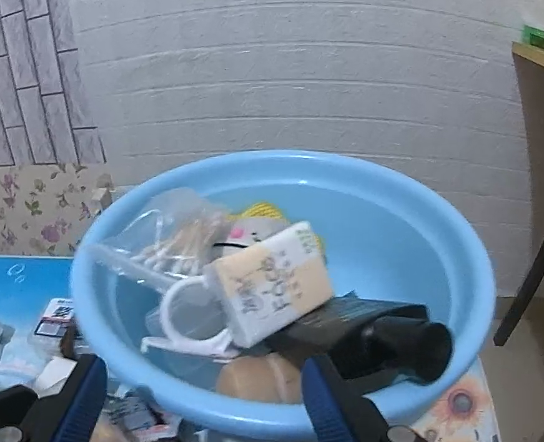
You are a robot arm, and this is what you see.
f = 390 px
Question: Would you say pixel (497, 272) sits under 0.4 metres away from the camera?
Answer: no

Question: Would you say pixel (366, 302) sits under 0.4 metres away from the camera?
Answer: yes

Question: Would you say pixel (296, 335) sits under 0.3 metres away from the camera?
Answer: yes

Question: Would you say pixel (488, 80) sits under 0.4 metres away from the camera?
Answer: no

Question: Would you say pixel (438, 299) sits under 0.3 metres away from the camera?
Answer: yes

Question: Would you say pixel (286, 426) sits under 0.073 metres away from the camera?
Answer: no

